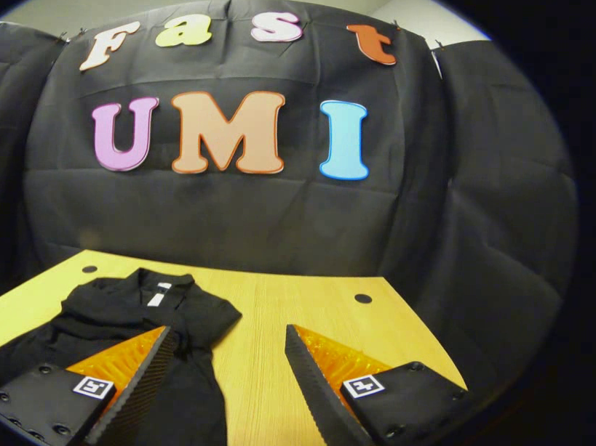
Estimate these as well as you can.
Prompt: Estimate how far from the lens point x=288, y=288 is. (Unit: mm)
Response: 662

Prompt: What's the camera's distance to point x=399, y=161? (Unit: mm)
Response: 797

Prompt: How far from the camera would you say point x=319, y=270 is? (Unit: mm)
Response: 859

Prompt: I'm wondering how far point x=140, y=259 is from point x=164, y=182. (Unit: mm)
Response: 318

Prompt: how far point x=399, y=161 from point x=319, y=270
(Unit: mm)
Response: 533

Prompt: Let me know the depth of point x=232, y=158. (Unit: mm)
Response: 726

